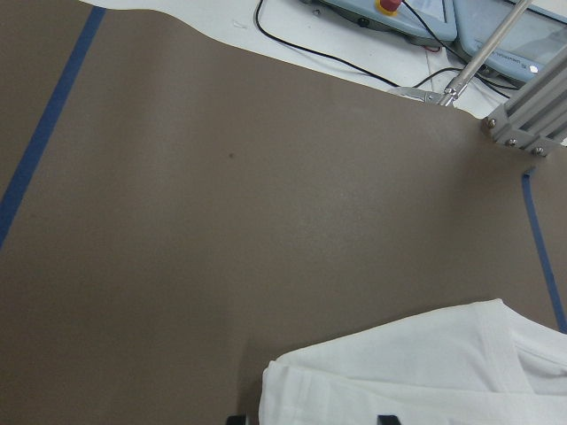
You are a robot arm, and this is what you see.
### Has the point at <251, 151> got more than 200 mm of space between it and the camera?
yes

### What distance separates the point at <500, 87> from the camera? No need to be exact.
The distance between the lens and the point at <500, 87> is 646 mm.

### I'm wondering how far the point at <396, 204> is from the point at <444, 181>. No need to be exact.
The point at <396, 204> lies at a distance from the point at <444, 181> of about 62 mm.

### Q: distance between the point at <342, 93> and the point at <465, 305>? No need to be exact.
The 3D distance between the point at <342, 93> and the point at <465, 305> comes to 206 mm.

